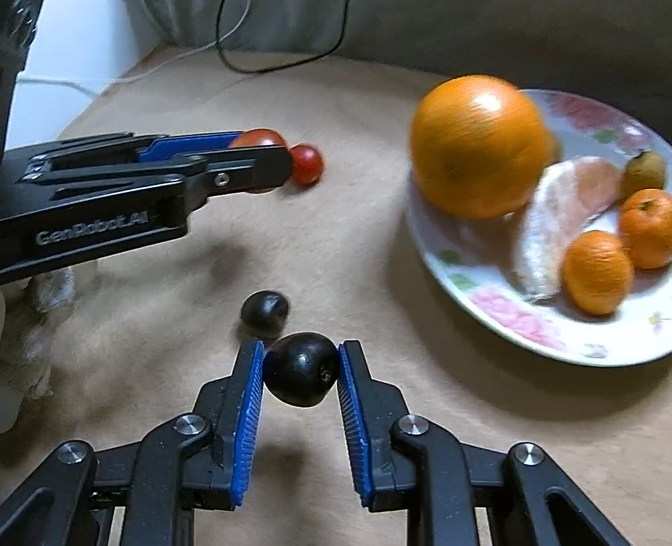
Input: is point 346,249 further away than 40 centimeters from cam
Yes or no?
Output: no
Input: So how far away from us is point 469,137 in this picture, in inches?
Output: Somewhere near 5.3 inches.
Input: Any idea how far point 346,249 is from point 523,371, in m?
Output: Straight line: 0.109 meters.
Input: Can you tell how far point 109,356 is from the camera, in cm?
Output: 19.0 centimeters.
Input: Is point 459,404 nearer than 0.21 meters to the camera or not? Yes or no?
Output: yes
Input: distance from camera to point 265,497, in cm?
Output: Roughly 14.1 centimeters from the viewpoint.
